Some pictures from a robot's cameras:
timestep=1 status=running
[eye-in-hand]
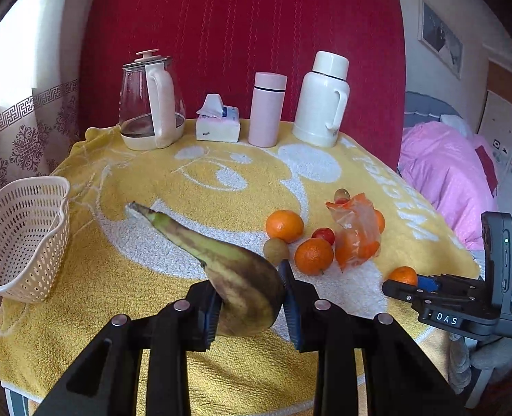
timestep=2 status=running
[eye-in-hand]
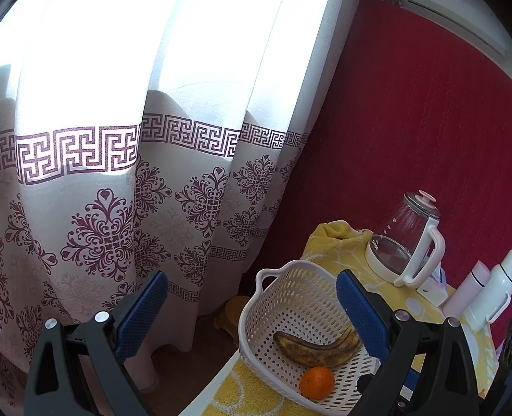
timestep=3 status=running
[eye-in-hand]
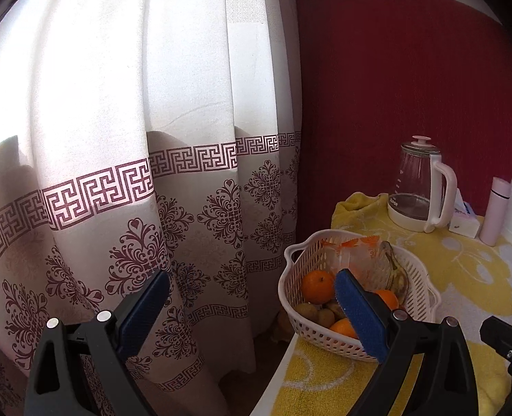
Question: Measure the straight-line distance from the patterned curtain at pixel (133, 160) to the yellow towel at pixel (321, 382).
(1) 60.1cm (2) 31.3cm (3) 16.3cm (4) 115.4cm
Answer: 2

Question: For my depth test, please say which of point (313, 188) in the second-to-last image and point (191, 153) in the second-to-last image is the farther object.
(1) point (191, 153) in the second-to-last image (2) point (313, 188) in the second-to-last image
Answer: 2

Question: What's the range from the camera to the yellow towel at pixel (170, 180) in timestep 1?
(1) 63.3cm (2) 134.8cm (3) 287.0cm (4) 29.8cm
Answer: 4

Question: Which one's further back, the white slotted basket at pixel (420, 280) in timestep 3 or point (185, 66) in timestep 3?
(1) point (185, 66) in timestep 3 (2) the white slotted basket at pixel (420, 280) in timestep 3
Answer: 1

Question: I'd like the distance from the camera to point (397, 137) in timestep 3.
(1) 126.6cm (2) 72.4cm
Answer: 2

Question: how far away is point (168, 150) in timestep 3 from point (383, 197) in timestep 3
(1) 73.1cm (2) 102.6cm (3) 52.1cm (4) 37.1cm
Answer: 3

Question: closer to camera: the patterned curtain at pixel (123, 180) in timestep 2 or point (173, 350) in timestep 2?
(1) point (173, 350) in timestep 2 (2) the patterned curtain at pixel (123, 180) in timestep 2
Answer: 2

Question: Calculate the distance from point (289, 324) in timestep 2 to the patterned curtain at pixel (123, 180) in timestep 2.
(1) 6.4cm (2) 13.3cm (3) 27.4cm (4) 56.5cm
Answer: 3

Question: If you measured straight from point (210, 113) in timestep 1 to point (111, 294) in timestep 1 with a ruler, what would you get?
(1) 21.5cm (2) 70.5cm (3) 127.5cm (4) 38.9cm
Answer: 4

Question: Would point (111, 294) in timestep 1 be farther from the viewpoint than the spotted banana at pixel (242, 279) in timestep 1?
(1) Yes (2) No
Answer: 1

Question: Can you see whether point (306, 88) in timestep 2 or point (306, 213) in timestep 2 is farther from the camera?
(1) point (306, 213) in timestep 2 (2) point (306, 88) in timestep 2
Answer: 1

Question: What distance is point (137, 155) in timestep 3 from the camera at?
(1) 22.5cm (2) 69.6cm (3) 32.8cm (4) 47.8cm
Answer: 1

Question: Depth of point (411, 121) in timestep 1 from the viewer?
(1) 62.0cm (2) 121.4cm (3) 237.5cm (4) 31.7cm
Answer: 2

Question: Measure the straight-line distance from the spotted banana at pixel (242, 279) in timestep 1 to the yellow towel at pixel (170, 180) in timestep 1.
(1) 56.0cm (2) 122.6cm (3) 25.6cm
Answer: 3

